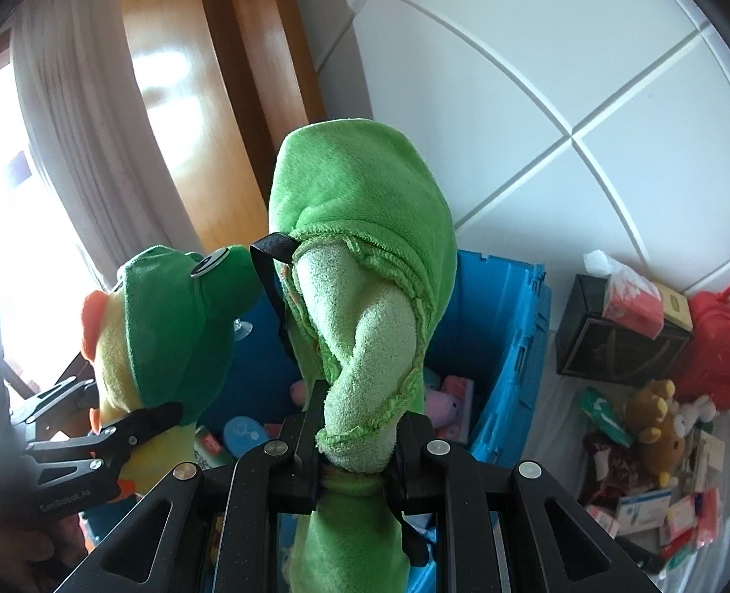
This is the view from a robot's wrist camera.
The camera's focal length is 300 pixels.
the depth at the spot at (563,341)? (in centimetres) Roughly 48.1 centimetres from the viewpoint.
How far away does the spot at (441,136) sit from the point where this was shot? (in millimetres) It's 429 millimetres away.
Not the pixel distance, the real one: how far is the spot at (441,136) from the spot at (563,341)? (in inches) My estimate is 17.3 inches.
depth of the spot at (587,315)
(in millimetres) The camera is 381 millimetres from the spot at (587,315).
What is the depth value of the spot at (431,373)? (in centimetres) 50.9 centimetres.
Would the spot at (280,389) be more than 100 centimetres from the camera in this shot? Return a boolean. False
